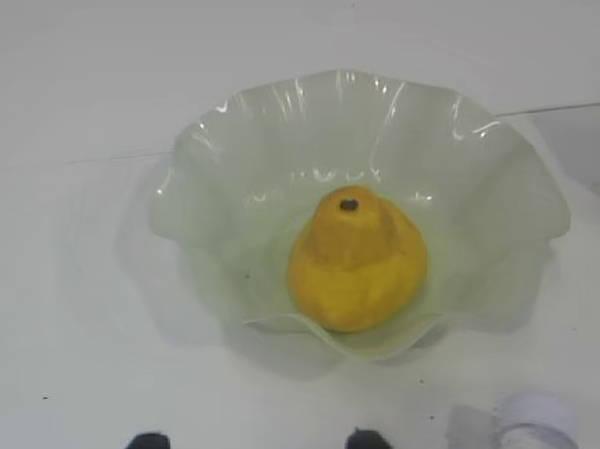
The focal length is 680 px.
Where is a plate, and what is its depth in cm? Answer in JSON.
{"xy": [216, 156], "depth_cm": 41.4}
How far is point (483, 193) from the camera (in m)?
0.41
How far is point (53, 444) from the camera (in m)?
0.34
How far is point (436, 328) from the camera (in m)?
0.38
